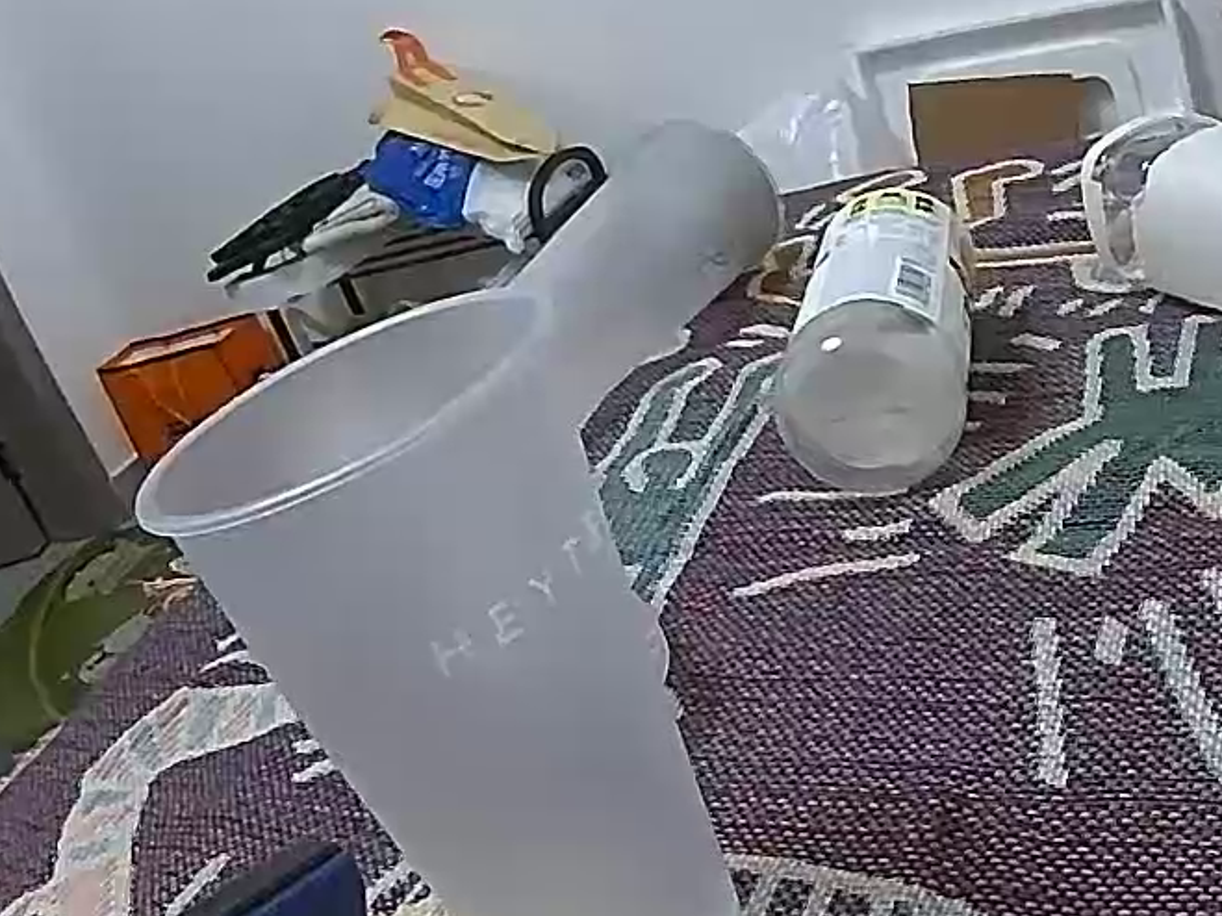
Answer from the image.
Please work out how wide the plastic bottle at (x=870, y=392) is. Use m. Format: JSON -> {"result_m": 0.056}
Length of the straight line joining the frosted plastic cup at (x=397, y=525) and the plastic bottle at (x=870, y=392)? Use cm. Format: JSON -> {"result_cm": 23.7}
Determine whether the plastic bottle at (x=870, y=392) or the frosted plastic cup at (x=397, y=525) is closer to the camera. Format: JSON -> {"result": "frosted plastic cup"}
